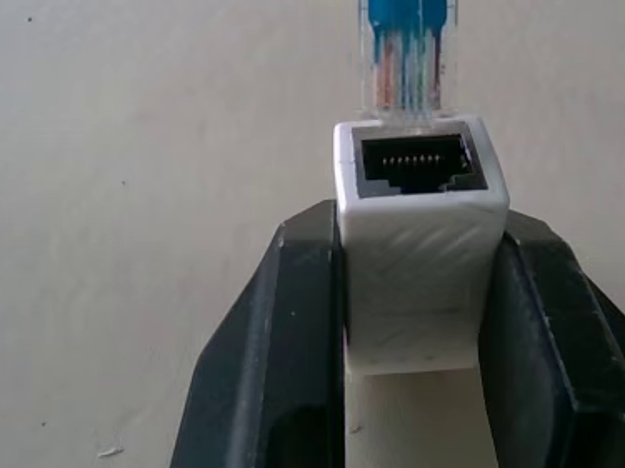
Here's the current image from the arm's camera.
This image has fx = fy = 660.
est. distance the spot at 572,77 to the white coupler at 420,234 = 7.8cm
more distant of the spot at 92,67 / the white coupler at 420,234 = the spot at 92,67
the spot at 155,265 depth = 12.0cm
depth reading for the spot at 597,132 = 12.7cm
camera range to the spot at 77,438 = 10.4cm
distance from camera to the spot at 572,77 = 13.6cm
